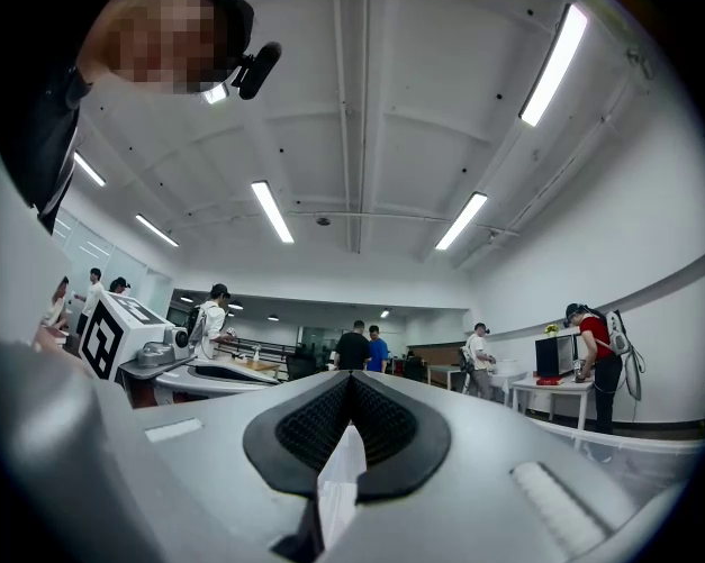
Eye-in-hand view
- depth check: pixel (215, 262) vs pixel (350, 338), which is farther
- pixel (215, 262)
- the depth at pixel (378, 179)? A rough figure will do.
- 7 feet
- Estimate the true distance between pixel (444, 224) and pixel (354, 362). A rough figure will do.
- 9 feet
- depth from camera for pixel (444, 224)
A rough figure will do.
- 9 feet
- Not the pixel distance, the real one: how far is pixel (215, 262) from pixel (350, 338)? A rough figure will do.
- 13 feet
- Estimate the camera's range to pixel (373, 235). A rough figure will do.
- 11 feet
